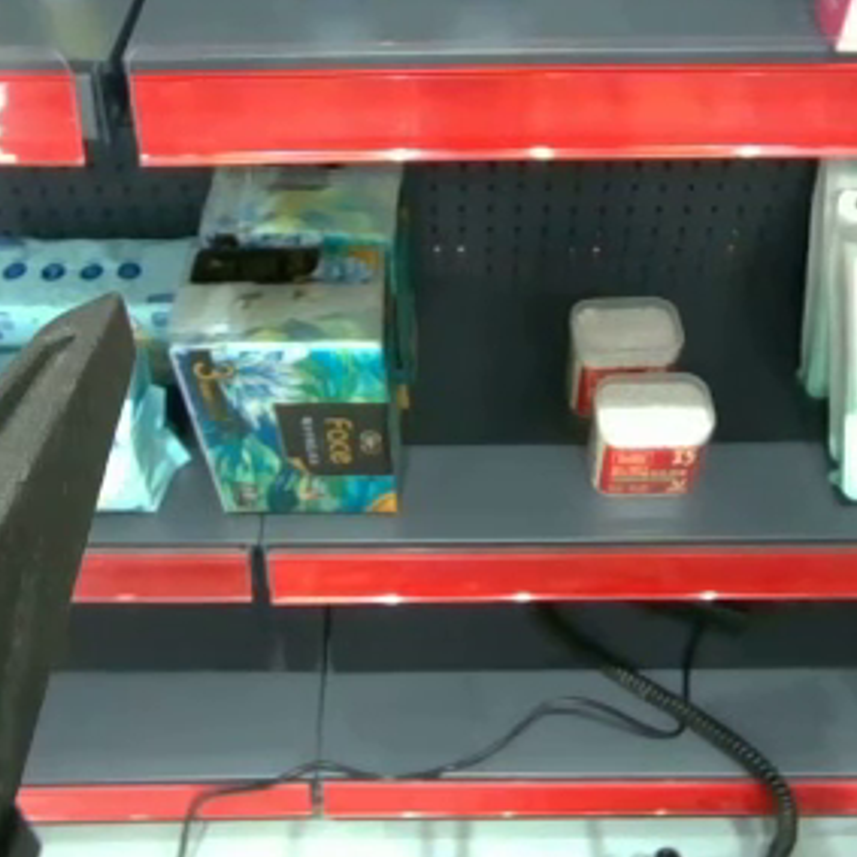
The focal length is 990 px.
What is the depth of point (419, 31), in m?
0.436
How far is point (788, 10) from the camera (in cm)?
44.7
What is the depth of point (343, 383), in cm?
61.7
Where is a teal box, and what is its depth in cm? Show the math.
Position in the image: (274, 343)
Edge pixels: (187, 400), (390, 394)
Apparent size = sqrt((390 - 187)**2 + (400 - 394)**2) = 203 px
Physical size ~ 12.8 cm
Depth = focal length * physical size / apparent size = 990 * 12.8 / 203 = 62.4 cm
